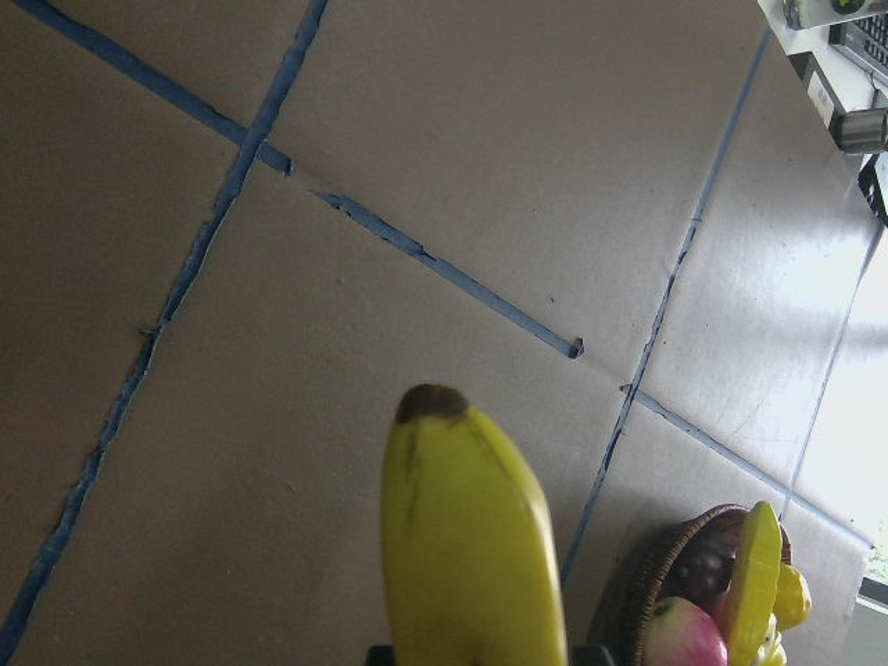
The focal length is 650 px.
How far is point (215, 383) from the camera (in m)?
0.344
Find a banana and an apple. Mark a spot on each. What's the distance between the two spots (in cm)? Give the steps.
Banana: pixel (473, 595), depth ≈ 12.6 cm
Apple: pixel (683, 637), depth ≈ 55.9 cm
Gap in the image plane ≈ 29.1 cm
Depth gap = 55.9 - 12.6 = 43.3 cm
Straight-line distance = sqrt(gap in the image plane^2 + depth gap^2) = sqrt(29.1^2 + 43.3^2) = 52.2 cm
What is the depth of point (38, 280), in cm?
28.7
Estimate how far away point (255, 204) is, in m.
0.345
